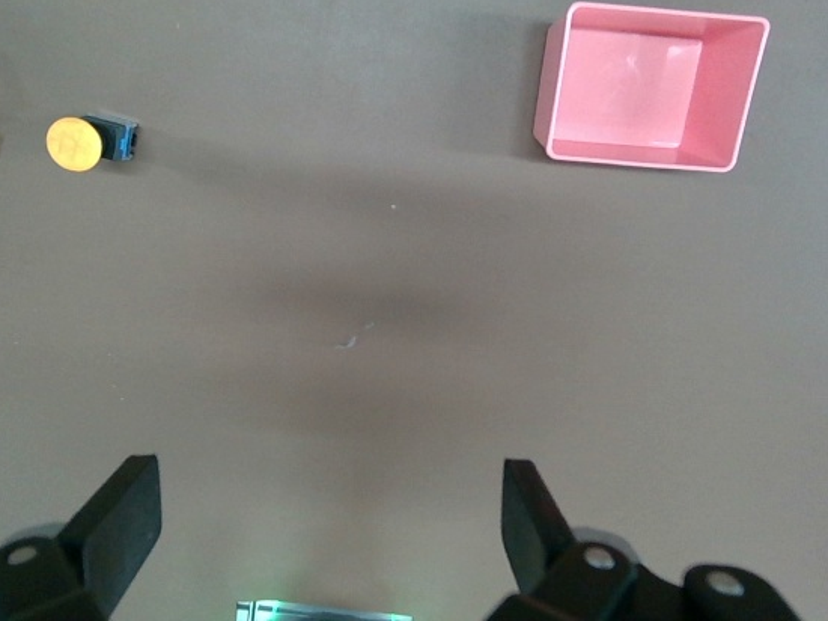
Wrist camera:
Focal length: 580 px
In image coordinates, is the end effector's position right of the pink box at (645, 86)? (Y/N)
N
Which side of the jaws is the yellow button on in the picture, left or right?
Left
